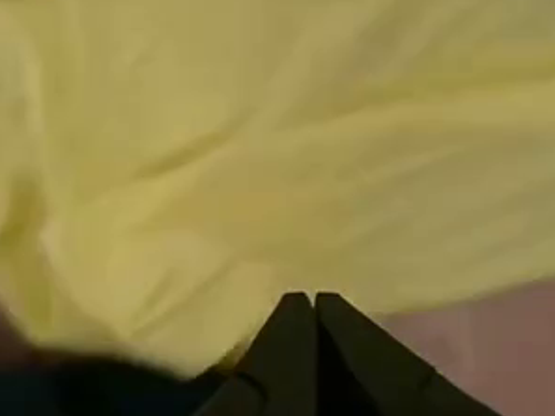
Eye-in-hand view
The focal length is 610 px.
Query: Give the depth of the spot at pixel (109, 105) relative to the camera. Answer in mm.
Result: 277 millimeters or so.
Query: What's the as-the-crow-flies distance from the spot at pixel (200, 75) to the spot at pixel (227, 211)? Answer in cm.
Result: Estimated: 6.2 centimeters.
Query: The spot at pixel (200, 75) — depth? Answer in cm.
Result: Approximately 26.9 centimeters.
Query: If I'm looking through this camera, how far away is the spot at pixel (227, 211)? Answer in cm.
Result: It's roughly 25.9 centimeters from the lens.
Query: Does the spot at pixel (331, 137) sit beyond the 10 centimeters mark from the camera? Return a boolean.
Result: True
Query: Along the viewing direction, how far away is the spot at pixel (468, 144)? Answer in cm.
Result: Roughly 25.2 centimeters.
